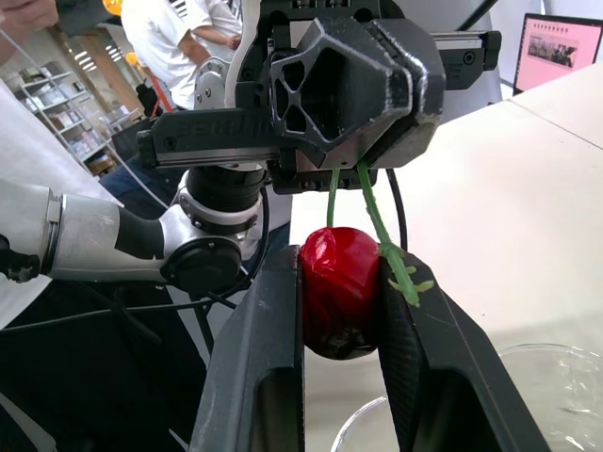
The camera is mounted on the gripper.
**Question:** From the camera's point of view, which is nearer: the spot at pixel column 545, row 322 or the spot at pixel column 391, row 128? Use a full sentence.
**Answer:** Looking at the spot at pixel column 545, row 322 and the spot at pixel column 391, row 128, what sits nearer the lens is the spot at pixel column 391, row 128.

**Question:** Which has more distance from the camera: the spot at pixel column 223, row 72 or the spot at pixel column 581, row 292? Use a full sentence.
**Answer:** Seen from the camera, of the spot at pixel column 581, row 292 and the spot at pixel column 223, row 72 the further one is the spot at pixel column 581, row 292.

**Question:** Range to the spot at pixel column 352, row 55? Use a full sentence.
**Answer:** The scene depth at the spot at pixel column 352, row 55 is 6.6 cm.

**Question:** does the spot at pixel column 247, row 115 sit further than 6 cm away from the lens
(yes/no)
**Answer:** Yes

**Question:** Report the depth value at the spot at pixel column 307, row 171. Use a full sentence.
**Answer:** The scene depth at the spot at pixel column 307, row 171 is 14.1 cm.

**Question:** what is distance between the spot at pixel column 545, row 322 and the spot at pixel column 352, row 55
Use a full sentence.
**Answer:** Between the spot at pixel column 545, row 322 and the spot at pixel column 352, row 55, the distance is 29.4 cm.

